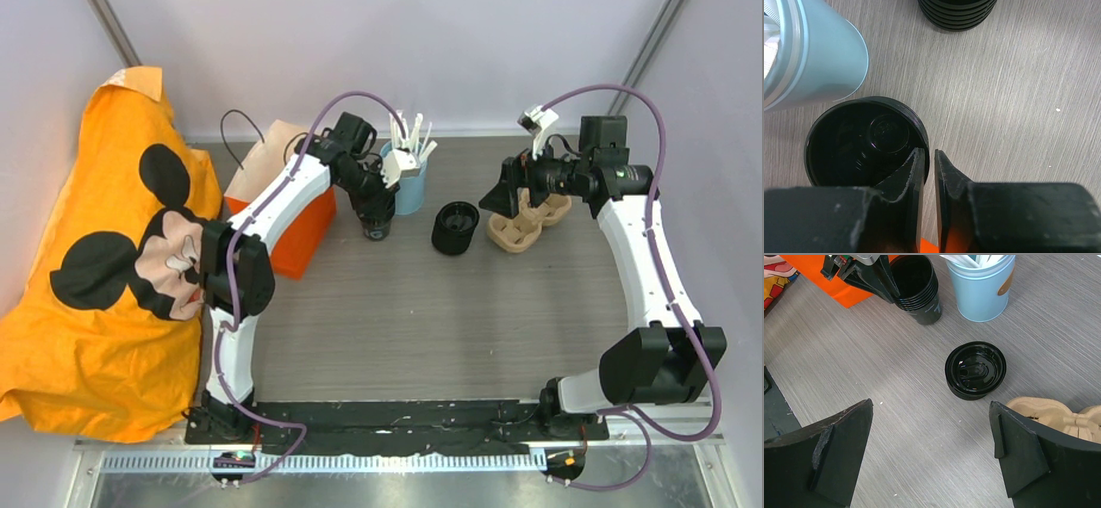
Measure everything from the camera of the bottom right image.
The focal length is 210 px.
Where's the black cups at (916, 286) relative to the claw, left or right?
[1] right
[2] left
[2] left
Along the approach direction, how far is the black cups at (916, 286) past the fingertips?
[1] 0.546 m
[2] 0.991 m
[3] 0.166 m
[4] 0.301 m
[4] 0.301 m
